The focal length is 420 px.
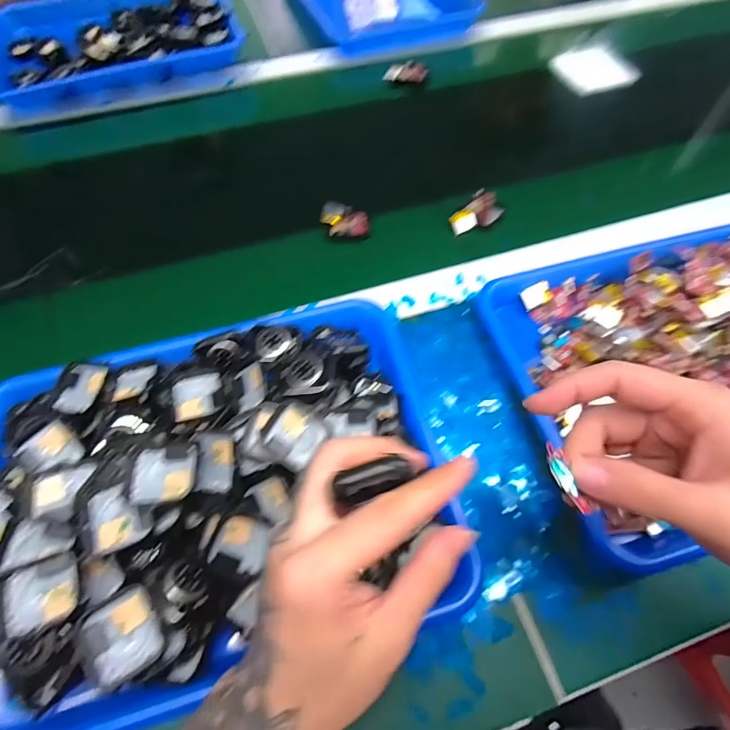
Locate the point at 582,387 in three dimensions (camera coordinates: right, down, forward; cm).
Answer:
(10.7, 1.1, 20.5)

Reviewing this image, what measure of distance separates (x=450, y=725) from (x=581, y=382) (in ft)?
0.741

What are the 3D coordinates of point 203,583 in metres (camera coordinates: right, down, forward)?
(-0.096, 0.130, 0.248)

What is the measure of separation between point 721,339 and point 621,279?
9.1 centimetres

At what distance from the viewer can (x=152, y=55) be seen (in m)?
0.545

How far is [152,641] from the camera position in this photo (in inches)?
9.21

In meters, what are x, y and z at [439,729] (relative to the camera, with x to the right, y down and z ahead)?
(0.045, 0.223, 0.255)

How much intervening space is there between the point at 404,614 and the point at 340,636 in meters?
0.032

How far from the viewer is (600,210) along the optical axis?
55.85 inches

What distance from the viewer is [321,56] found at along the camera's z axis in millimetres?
592

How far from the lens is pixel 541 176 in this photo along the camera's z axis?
1.552 metres

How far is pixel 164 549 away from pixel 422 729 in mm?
193

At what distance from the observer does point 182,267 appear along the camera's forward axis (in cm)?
49.1

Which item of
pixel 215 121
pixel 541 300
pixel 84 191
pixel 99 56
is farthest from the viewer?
pixel 84 191

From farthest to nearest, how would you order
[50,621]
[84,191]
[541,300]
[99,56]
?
[84,191]
[99,56]
[541,300]
[50,621]

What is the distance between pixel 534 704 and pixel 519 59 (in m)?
1.299

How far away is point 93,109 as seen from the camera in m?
0.537

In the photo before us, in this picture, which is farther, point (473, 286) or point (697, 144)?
point (697, 144)

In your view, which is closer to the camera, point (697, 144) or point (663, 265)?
point (663, 265)

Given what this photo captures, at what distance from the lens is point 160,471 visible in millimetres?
259

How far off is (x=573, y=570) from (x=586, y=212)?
1.490 m

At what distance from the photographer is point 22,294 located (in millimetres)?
438
